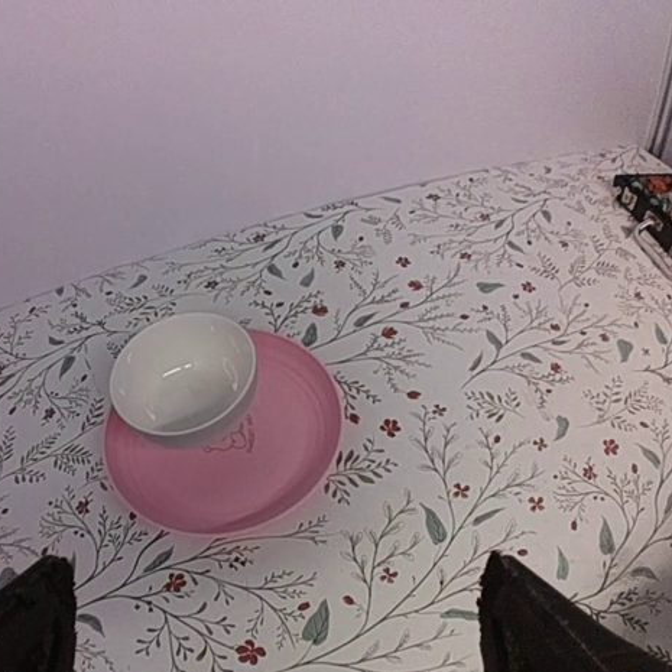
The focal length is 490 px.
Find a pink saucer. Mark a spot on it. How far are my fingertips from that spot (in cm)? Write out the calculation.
Where the fingertips would meet: pixel (277, 589), depth ≈ 9.4 cm
Pink saucer: pixel (230, 484), depth ≈ 37.1 cm
Ahead = object depth − fingertip depth = 37.1 − 9.4 = 27.7 cm
Right of the fingertips ≈ -3.5 cm
Down from the fingertips ≈ 6.0 cm
Total distance = √(ahead² + right² + down²) = √(27.7² + (-3.5)² + 6.0²) = 28.6 cm
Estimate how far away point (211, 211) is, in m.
0.573
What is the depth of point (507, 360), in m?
0.422
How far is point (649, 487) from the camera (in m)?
0.314
